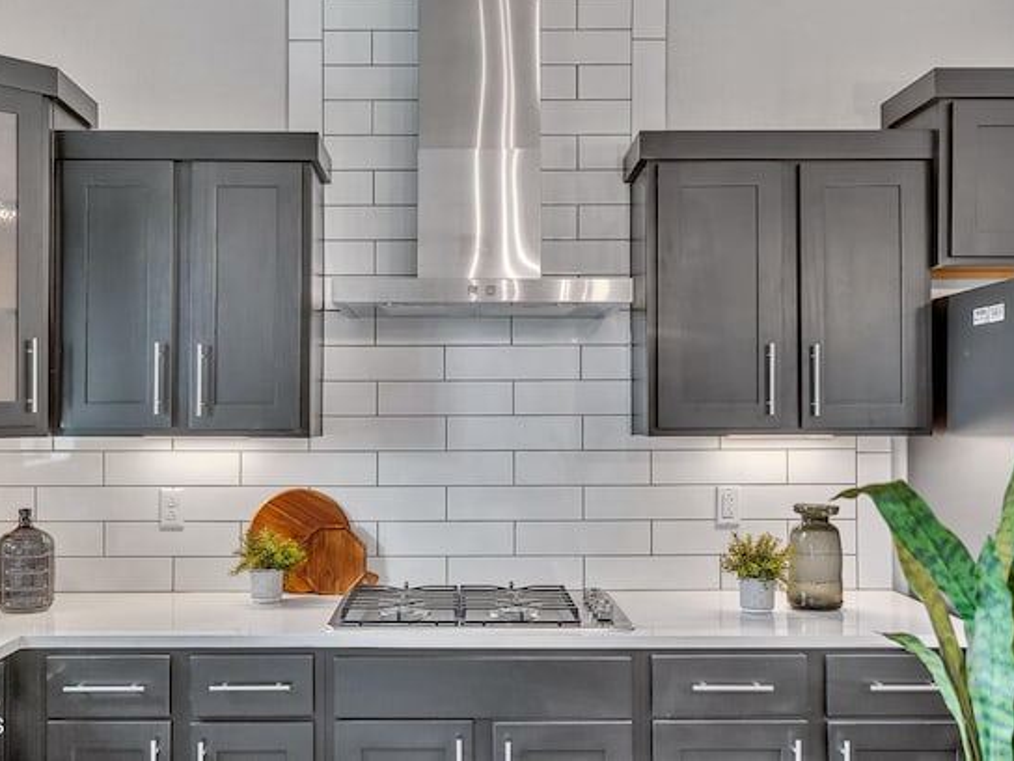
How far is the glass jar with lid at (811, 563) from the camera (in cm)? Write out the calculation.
Edges: (815, 503), (814, 610)
Physical span: about 28.7 cm
Apparent span = sqrt((815 - 814)^2 + (610 - 503)^2) = 107 px
Focal length: about 1110 px
Distance = focal length * physical span / apparent span = 1110 * 28.7 / 107 = 297.7 cm
